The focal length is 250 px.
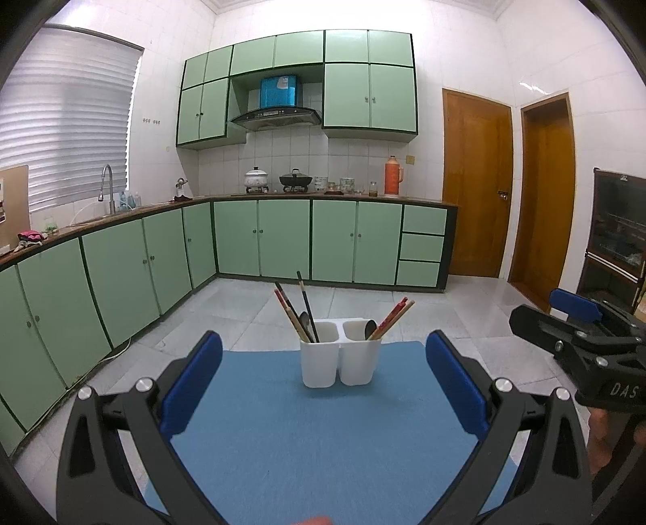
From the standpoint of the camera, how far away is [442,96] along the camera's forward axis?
195.0 centimetres

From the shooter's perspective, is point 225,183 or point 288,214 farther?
point 225,183

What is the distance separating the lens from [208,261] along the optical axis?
2154mm

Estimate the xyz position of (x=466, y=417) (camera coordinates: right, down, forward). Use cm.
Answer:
(5.5, 5.9, 7.1)

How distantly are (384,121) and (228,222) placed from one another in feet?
5.362

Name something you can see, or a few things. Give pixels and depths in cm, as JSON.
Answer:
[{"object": "white two-compartment plastic holder", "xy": [341, 359], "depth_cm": 44.1}]

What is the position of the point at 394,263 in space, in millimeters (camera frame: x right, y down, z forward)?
(592, -16, 2040)

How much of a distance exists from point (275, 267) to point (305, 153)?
120.5cm

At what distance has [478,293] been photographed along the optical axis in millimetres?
2076

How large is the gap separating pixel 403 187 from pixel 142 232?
2.318m

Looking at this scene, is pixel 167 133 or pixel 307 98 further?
pixel 307 98

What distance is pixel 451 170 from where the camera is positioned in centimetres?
220.5

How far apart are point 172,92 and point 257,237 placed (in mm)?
1889

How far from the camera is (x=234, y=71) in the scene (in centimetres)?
173.3

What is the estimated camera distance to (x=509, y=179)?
2.102 metres

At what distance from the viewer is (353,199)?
1919mm

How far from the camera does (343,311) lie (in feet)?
5.861

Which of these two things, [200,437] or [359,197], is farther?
[359,197]
